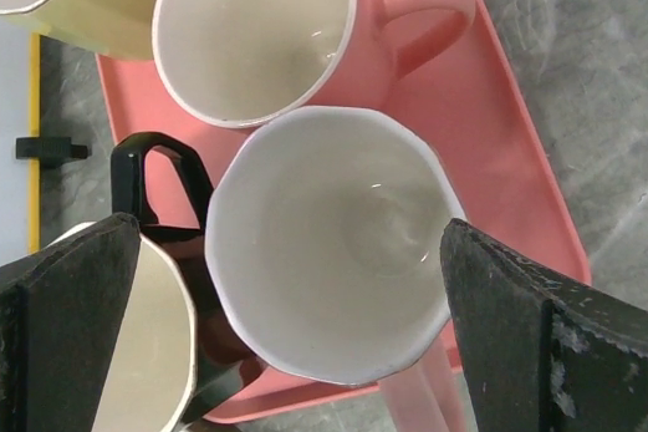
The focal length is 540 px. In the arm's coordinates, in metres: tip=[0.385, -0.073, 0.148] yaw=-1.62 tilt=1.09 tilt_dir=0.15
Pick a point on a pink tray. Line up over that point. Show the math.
Pink tray: at (458, 103)
Spot straight below the gripper: (367, 235)
Gap right in the picture ≈ 0.037 m
Gap up in the picture ≈ 0.065 m
Picture right, in the arm's axes = (cos(yaw), sin(yaw)) = (cos(-1.62), sin(-1.62)) = (-0.049, -0.999)
Picture up, in the arm's axes = (-sin(yaw), cos(yaw)) = (0.999, -0.049)
Move = gap right × picture right + gap up × picture up = 0.037 × (-0.049, -0.999) + 0.065 × (0.999, -0.049) = (0.063, -0.040) m
Goal = tip + move = (0.385, -0.073) + (0.063, -0.040) = (0.448, -0.113) m
Distance to move = √(0.063² + (-0.040)²) = 0.075 m
Lined up before moving (within 0.02 m)? 0.075 ≥ 0.02, so no
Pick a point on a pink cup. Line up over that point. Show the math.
Pink cup: at (271, 19)
Spot straight below the gripper: (367, 235)
Gap right in the picture ≈ -0.043 m
Gap up in the picture ≈ 0.101 m
Picture right, in the arm's axes = (cos(yaw), sin(yaw)) = (cos(-1.62), sin(-1.62)) = (-0.049, -0.999)
Picture up, in the arm's axes = (-sin(yaw), cos(yaw)) = (0.999, -0.049)
Move = gap right × picture right + gap up × picture up = -0.043 × (-0.049, -0.999) + 0.101 × (0.999, -0.049) = (0.103, 0.038) m
Goal = tip + move = (0.385, -0.073) + (0.103, 0.038) = (0.488, -0.035) m
Distance to move = √(0.103² + 0.038²) = 0.110 m
Lined up before moving (within 0.02 m)? 0.110 ≥ 0.02, so no
